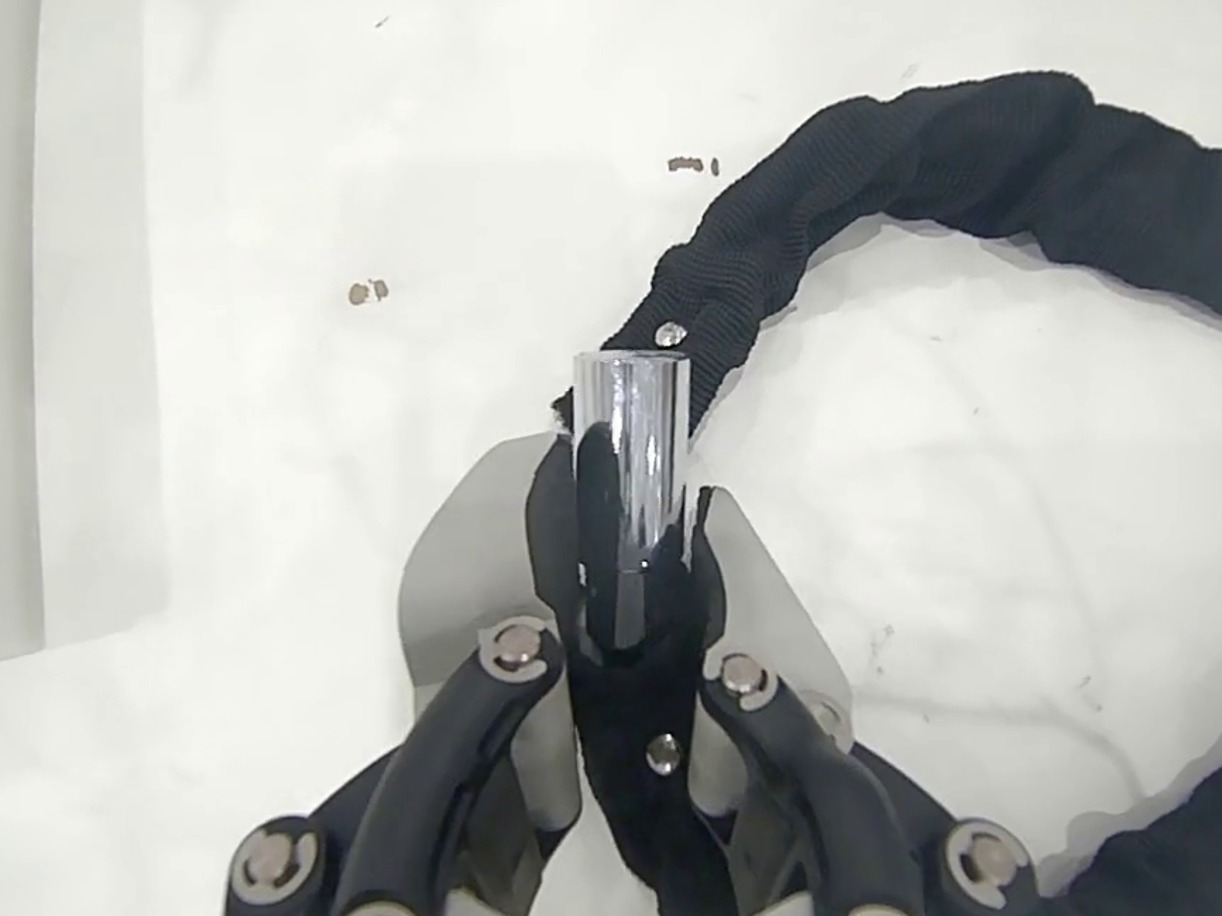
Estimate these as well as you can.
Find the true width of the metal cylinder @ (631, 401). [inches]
0.7
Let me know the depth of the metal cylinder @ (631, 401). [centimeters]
11.6
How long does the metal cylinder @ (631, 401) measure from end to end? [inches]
2.0
